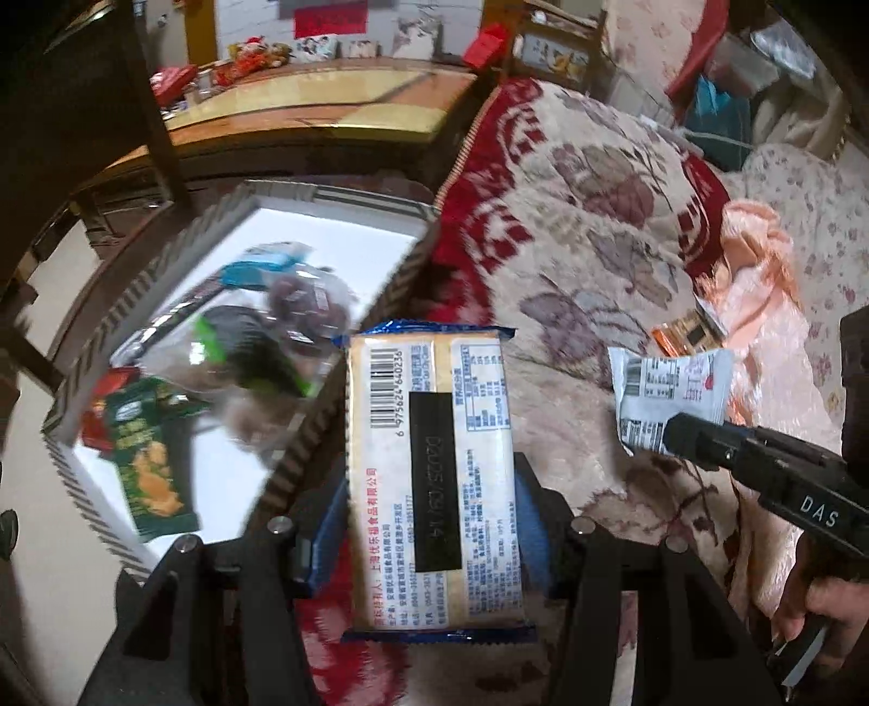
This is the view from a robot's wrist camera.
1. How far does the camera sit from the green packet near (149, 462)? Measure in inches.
5.5 in.
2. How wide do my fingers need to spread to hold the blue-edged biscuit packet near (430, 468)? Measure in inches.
2.1 in.
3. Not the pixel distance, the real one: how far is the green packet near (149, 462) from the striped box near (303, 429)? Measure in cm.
10.8 cm.
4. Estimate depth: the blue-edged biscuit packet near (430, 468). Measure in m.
0.102 m.
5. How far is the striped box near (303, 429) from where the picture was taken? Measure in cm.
15.6 cm.
